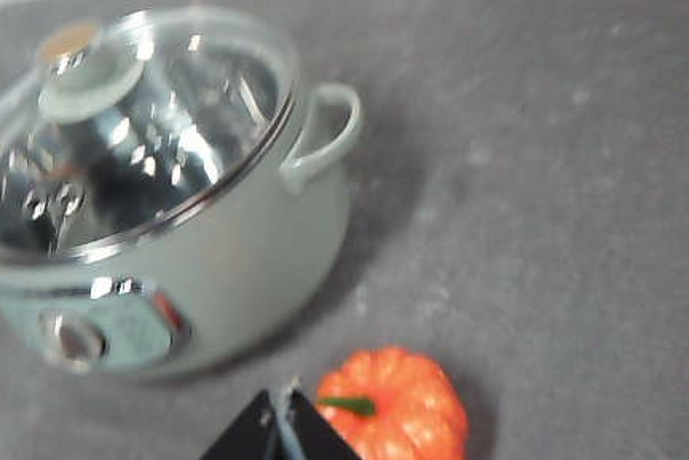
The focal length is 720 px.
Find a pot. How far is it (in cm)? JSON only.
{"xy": [144, 200], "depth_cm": 57.0}
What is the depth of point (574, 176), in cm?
48.5
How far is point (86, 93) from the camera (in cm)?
41.8
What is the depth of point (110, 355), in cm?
41.6
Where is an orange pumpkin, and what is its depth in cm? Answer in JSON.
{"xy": [391, 403], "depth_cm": 35.8}
